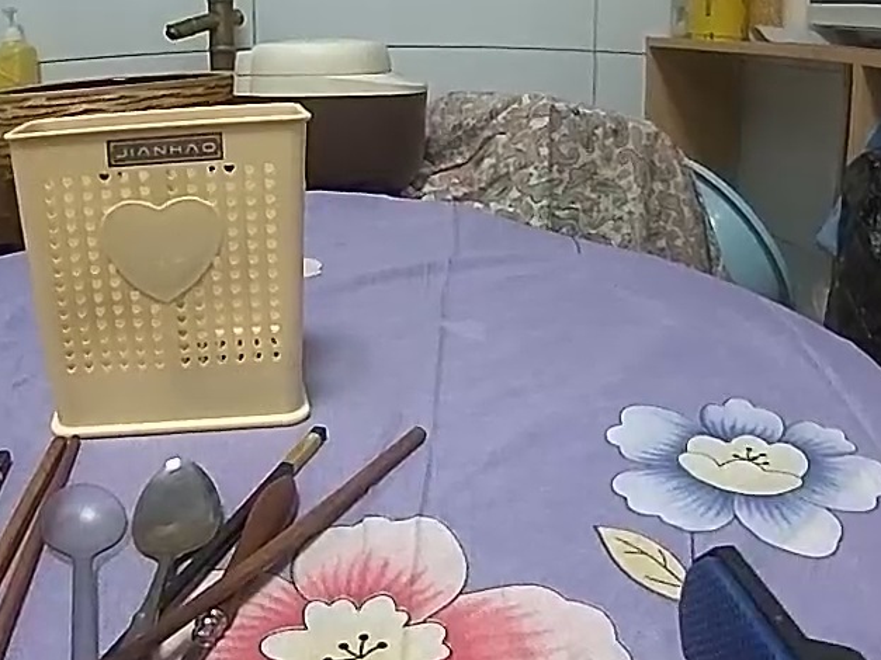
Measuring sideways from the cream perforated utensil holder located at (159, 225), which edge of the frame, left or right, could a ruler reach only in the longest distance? right
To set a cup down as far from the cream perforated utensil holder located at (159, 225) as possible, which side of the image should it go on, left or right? right
